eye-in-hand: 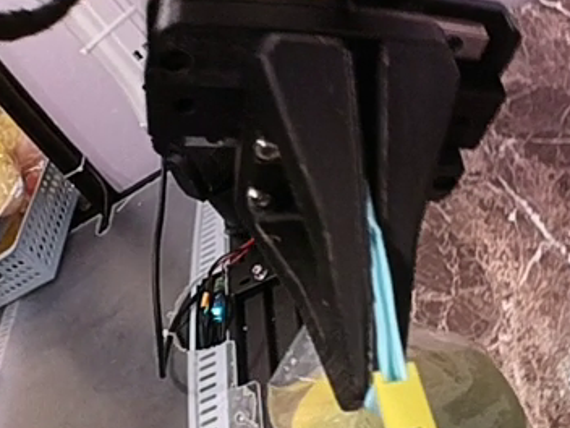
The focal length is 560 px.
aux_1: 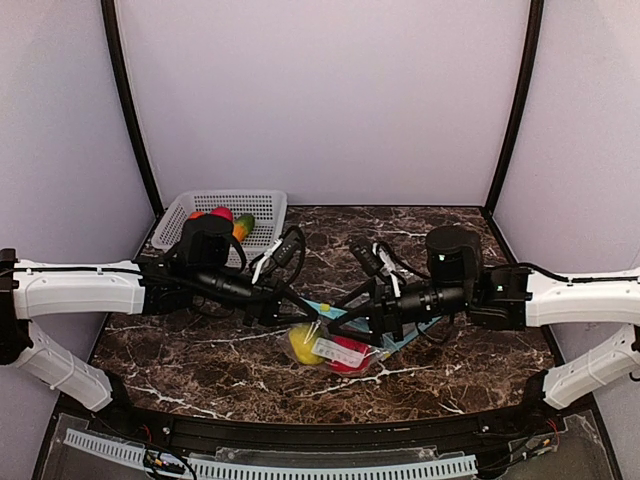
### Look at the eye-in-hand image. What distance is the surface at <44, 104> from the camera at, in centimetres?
about 69.6 cm

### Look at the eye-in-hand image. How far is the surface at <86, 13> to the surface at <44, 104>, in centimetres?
about 33.2 cm

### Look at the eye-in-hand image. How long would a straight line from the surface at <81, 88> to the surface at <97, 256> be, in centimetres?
about 22.1 cm

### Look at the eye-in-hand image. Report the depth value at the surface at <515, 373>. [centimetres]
about 31.9 cm

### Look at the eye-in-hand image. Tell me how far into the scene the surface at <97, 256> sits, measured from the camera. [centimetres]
about 70.4 cm

